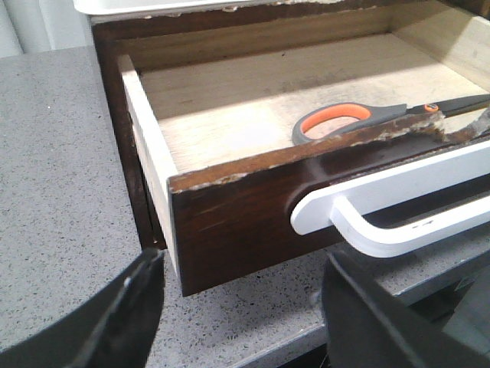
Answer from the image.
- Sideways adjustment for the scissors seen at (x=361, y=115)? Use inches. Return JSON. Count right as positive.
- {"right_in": 3.9}
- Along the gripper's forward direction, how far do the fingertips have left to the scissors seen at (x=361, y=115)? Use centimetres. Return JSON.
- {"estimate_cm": 20.5}
